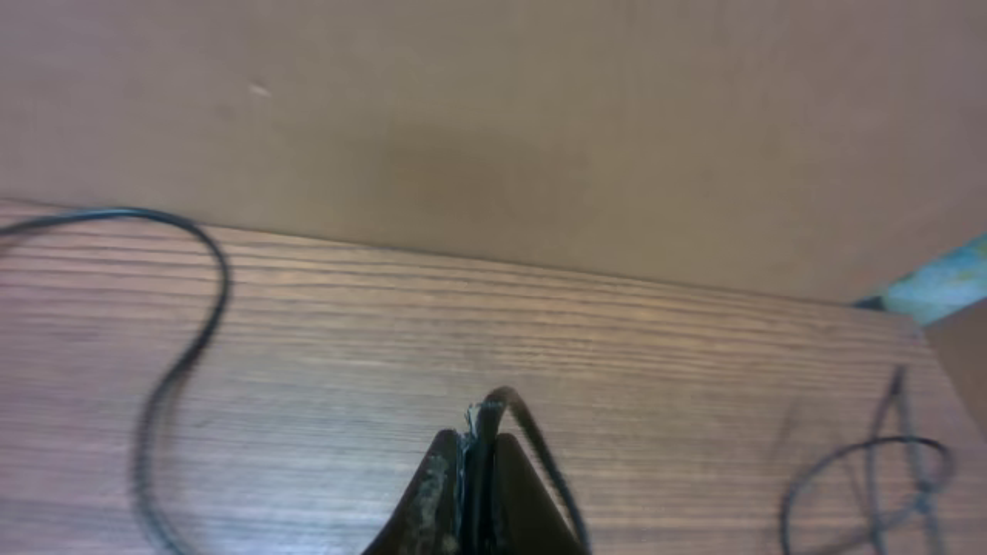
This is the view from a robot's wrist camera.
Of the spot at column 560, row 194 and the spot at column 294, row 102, the spot at column 294, row 102 is higher.
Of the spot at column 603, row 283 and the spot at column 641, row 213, the spot at column 641, row 213 is higher.
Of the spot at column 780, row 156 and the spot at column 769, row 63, the spot at column 769, row 63 is higher.
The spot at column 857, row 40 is 7.7 inches above the table.
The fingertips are 7.1 inches off the table.
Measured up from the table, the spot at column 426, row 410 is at 0.0 inches.
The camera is 10.9 inches above the table.
